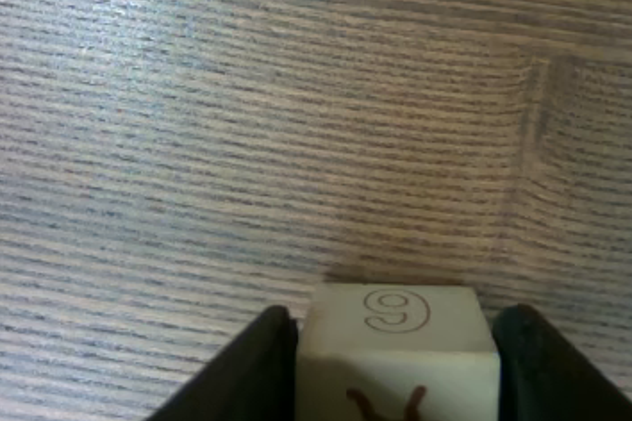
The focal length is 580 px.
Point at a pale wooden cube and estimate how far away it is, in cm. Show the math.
Position in the image: (397, 355)
Opposite edges: (297, 367), (498, 371)
Span in the image = sqrt((498 - 297)^2 + (371 - 367)^2) = 201 px
Real span: about 2.8 cm
Distance = focal length * real span / span in the image = 580 * 2.8 / 201 = 8.1 cm
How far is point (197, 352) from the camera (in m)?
0.116
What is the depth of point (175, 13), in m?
0.111
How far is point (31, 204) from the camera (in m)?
0.113
